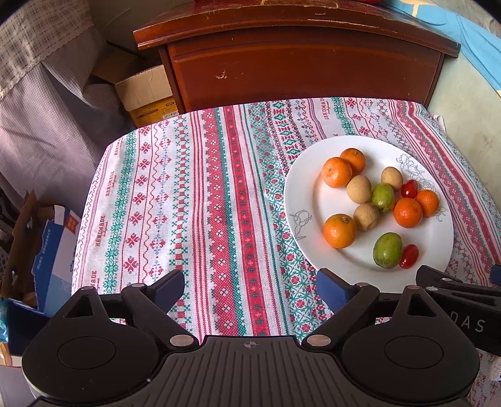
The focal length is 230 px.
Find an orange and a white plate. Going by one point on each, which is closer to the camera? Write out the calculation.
Orange: at (340, 228), depth ≈ 19.1 cm
White plate: at (310, 201), depth ≈ 23.1 cm
Comparison: 19.1 < 23.1
Answer: orange
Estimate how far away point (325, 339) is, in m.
0.060
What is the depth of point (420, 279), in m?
0.129
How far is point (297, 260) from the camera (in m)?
0.209
